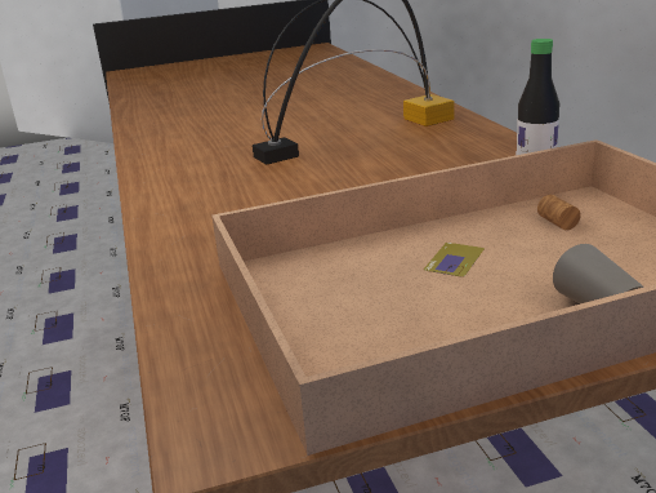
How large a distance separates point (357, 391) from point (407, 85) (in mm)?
1335

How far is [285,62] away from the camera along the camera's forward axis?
7.283ft

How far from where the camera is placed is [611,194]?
106.9 centimetres

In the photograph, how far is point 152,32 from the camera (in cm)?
230.6

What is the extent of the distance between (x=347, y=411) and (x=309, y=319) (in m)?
0.213

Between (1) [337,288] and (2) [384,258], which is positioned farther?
(2) [384,258]

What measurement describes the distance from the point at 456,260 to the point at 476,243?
0.190ft

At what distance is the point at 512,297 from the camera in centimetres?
82.4

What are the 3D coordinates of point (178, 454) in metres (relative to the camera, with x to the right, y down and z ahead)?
(-0.133, 0.184, 0.629)

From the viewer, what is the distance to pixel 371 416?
623mm

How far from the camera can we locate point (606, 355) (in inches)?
27.21

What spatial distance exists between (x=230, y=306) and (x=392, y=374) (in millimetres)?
305

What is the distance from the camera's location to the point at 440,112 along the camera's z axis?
1.480 metres

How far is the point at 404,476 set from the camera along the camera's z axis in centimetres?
180.6

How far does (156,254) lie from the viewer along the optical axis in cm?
100.8

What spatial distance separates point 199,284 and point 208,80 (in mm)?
1277

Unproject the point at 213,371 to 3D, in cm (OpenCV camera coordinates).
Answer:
(-12.0, 13.0, 74.1)

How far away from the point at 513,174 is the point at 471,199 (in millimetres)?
75

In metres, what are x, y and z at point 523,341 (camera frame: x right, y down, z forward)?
(0.179, 0.086, 0.648)
